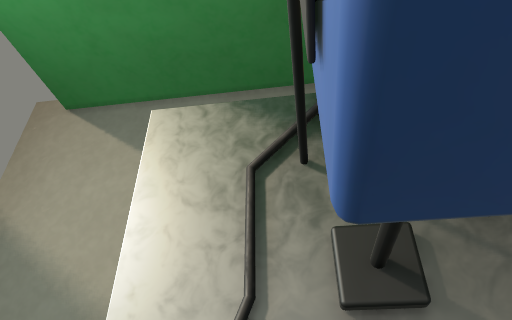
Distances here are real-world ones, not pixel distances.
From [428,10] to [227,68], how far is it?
77.79 inches

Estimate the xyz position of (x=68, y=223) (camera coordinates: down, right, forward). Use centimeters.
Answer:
(31.6, -93.4, 182.4)

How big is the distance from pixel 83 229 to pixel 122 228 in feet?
0.667

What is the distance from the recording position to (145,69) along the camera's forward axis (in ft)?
6.718

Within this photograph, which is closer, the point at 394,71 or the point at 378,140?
the point at 394,71

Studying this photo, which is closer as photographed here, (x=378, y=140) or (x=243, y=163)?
(x=378, y=140)

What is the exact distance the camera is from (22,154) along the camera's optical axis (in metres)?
2.145

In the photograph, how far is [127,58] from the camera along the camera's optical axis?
1984 millimetres

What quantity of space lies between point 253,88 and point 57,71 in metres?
1.108

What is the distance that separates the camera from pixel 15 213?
1.907 meters

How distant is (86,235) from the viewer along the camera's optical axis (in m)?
1.770

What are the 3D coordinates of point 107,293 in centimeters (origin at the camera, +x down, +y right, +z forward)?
(57.9, -64.4, 158.9)

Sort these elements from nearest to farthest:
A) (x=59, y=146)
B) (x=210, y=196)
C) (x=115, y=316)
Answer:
1. (x=115, y=316)
2. (x=210, y=196)
3. (x=59, y=146)

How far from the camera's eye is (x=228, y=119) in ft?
3.315

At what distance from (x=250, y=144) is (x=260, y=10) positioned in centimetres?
104.9

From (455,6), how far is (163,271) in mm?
767

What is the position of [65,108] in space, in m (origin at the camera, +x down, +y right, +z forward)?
(-0.324, -1.198, 2.304)

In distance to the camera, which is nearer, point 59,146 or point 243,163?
point 243,163

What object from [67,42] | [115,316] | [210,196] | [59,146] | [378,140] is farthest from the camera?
[59,146]

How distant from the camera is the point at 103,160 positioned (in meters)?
2.028

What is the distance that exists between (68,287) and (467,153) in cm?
180.7

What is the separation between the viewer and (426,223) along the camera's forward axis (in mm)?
763

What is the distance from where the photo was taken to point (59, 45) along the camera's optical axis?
6.279 feet
